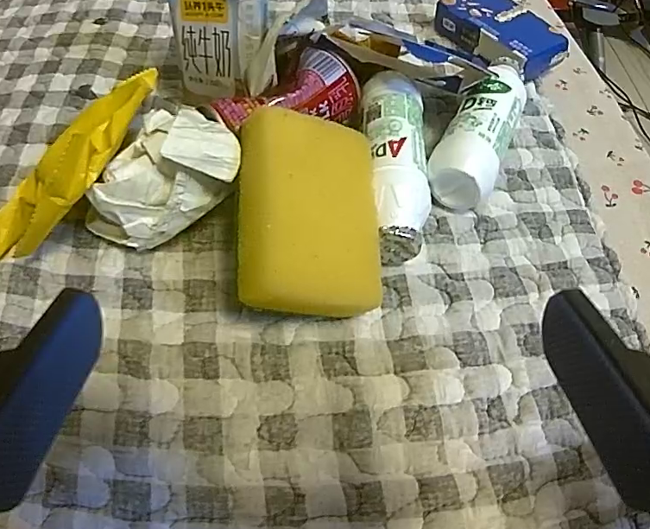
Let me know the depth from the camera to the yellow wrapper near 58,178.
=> 21.1 cm
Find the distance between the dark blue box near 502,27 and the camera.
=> 33.7 cm
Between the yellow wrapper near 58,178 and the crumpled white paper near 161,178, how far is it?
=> 4.8 cm
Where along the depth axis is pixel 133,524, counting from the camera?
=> 18.6 cm
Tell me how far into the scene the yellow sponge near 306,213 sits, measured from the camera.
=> 21.5 cm
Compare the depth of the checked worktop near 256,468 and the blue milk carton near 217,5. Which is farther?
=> the blue milk carton
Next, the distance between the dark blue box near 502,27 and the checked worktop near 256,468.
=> 32.2 cm
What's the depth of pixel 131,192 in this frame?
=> 22.7 cm
